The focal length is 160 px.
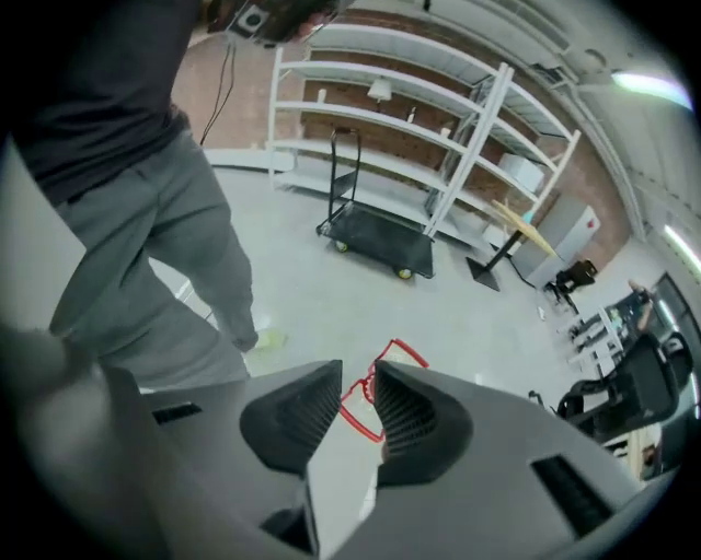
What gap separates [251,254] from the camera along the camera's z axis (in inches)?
44.61

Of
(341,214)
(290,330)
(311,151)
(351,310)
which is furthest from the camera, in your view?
(311,151)

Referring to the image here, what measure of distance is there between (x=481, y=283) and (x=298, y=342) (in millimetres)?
1931

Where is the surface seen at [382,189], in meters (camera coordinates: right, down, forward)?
(0.425, -1.299, 2.191)

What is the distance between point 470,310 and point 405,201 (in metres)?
1.59

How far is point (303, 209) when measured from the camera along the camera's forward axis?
1.70m

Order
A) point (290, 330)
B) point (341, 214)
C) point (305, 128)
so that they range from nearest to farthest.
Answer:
point (290, 330) < point (341, 214) < point (305, 128)

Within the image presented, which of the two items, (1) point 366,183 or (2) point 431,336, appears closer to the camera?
(2) point 431,336

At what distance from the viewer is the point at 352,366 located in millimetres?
808

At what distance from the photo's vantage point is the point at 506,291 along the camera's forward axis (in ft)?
5.50

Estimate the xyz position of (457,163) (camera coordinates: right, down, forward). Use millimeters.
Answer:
(1378, -1546, 1713)

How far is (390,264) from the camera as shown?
1403mm

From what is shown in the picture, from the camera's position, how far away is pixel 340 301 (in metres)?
1.05

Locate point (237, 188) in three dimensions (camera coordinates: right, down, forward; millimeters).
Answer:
(-1550, -1222, 1783)

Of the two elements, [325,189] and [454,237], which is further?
[454,237]

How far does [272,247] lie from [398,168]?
1424mm

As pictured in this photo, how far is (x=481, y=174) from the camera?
1.74 metres

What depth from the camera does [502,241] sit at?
2.25 m

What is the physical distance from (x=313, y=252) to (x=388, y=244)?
23.34 inches

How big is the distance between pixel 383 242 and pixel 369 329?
0.68m

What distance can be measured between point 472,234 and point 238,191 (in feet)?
10.61

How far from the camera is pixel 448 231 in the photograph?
1854 mm

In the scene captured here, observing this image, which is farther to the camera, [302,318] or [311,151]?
[311,151]
